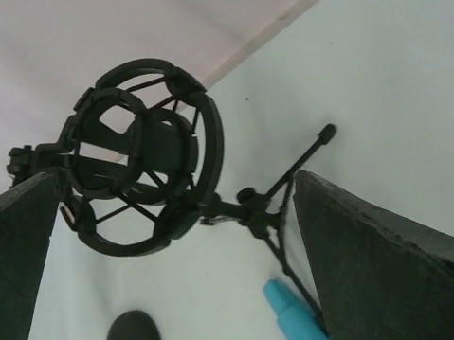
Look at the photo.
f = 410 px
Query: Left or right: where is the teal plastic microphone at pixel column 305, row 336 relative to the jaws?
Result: right
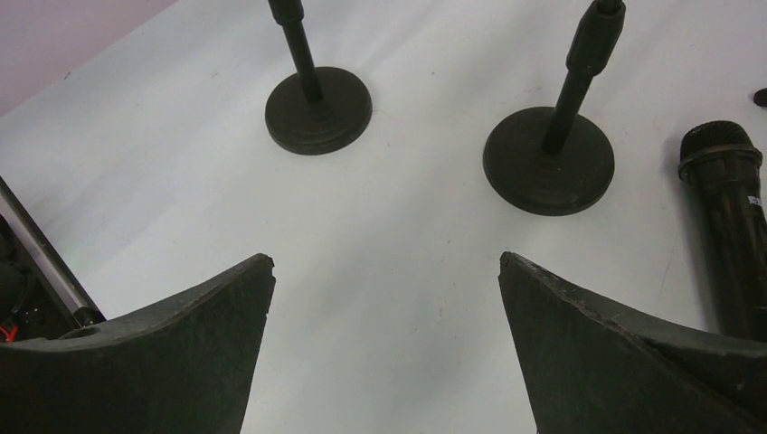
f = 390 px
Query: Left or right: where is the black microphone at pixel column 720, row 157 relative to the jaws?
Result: right
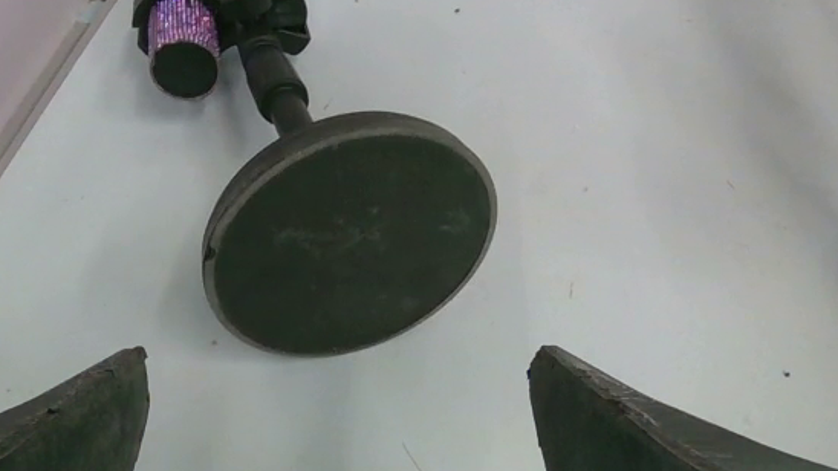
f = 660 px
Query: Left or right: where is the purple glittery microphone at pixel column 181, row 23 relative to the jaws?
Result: left
